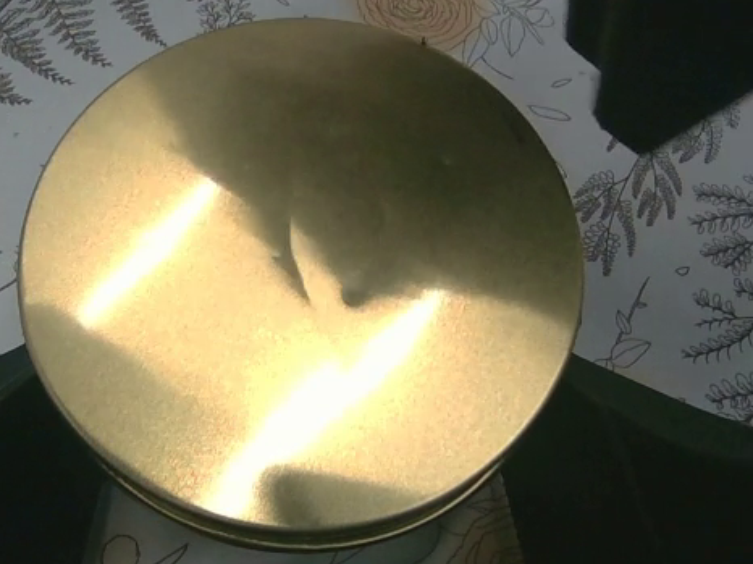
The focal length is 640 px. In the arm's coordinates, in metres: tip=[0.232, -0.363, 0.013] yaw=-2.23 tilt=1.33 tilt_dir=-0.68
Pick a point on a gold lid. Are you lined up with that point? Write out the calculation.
Gold lid: pixel (301, 277)
Where the gripper would land if lowered vertically: (298, 318)
Offset right in the image: about -0.003 m
Offset up in the image: about -0.015 m, after correcting for the viewing angle (in raw pixels, the point is above the landing spot)
Image right, in the arm's axes = (cos(yaw), sin(yaw)) = (cos(-2.23), sin(-2.23)) = (-0.612, -0.790)
Image up, in the arm's axes = (-sin(yaw), cos(yaw)) = (0.790, -0.612)
Move = offset right * image right + offset up * image up = -0.003 * (-0.612, -0.790) + (-0.015) * (0.790, -0.612) = (-0.010, 0.012) m
New position = tip + move = (0.232, -0.363) + (-0.010, 0.012) = (0.222, -0.351) m
Length of the move = sqrt((-0.010)^2 + 0.012^2) = 0.016 m
Lined up (within 0.02 m)? 0.016 < 0.02, so yes
